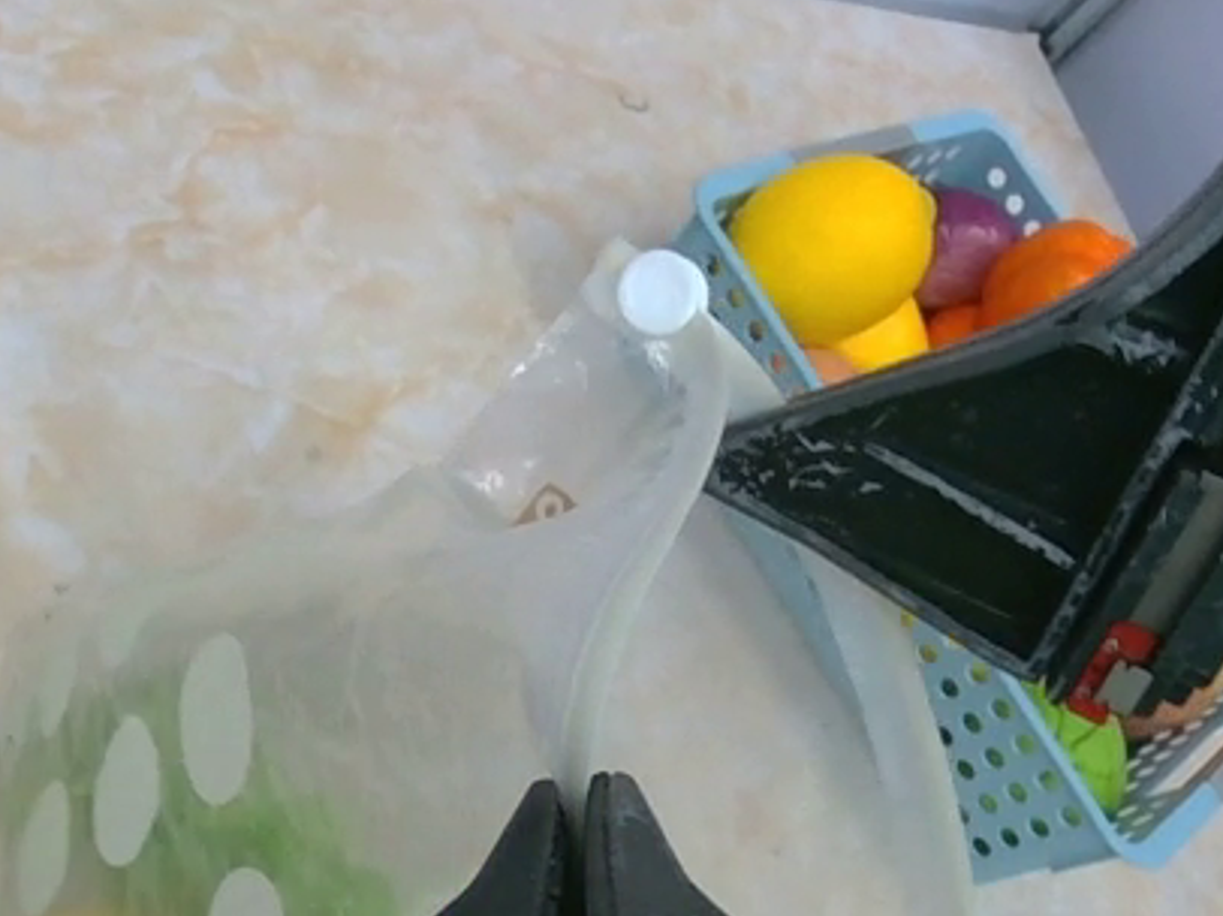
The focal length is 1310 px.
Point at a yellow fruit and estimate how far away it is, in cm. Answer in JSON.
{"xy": [832, 230], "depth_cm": 46.9}
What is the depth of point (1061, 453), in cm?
23.6
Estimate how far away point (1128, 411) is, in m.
0.23
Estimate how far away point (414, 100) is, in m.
0.54
